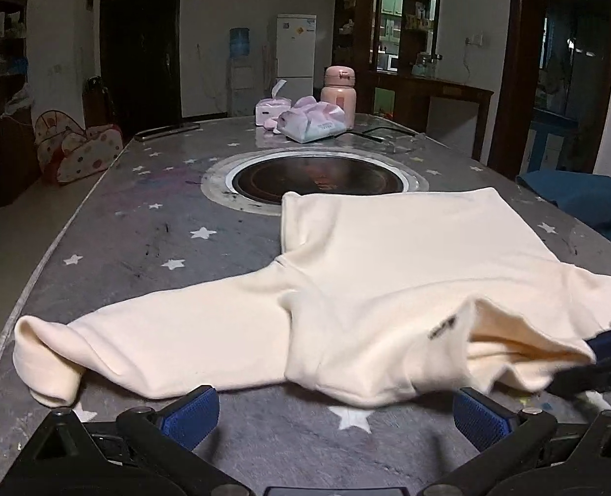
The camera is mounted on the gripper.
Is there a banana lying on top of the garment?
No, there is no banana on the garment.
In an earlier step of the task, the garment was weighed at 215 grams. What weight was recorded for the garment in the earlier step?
The recorded weight of the garment was 215 grams.
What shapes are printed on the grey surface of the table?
White stars
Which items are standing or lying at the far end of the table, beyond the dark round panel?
A pink bottle and tissue packs
How far away does the grey star-patterned table at (138,231) sit from the point where this was shot?
around 36.7 cm
